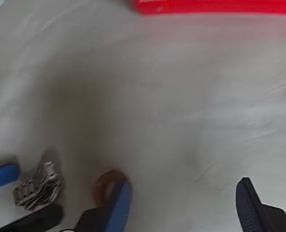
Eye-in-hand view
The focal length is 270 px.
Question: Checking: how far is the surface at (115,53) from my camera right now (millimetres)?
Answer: 252 millimetres

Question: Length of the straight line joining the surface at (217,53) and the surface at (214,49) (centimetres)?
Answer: 0.5 centimetres

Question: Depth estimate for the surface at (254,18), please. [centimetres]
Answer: 20.1 centimetres

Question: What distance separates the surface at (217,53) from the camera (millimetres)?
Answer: 200 millimetres

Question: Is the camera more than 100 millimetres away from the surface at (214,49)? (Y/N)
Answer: Y

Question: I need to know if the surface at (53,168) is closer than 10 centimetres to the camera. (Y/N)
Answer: N

